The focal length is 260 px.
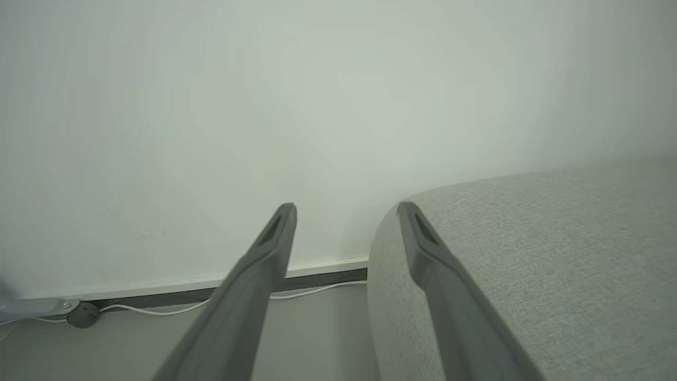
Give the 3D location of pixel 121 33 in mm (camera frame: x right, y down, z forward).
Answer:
(-304, -218, 350)

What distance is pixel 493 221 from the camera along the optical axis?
0.830 feet

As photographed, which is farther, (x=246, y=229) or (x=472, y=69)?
(x=246, y=229)

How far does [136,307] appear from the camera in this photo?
1.892 ft

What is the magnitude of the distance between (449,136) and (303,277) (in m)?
0.424

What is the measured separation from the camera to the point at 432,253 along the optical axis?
0.286 ft

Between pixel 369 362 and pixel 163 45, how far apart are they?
59.6cm

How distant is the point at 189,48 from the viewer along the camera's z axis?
14.58 inches

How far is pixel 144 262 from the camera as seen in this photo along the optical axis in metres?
0.543

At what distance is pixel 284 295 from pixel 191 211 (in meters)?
0.267

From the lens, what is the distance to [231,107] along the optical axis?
415 mm

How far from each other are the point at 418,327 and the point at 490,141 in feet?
1.316

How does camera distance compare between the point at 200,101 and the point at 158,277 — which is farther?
the point at 158,277

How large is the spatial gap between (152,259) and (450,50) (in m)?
0.689

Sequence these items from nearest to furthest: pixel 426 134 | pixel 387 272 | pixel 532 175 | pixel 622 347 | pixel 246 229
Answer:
1. pixel 622 347
2. pixel 387 272
3. pixel 532 175
4. pixel 426 134
5. pixel 246 229

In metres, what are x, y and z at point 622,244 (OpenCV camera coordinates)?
(0.225, 0.044, 0.197)

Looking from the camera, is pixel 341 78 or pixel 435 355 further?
pixel 341 78

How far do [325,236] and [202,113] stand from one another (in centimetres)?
32.5

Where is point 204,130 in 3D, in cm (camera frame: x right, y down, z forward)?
(-22.1, -9.5, 42.8)

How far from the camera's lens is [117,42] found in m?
0.355

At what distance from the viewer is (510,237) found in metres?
0.230

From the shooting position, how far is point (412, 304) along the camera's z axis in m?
0.231

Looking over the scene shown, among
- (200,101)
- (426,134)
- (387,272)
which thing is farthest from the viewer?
(426,134)
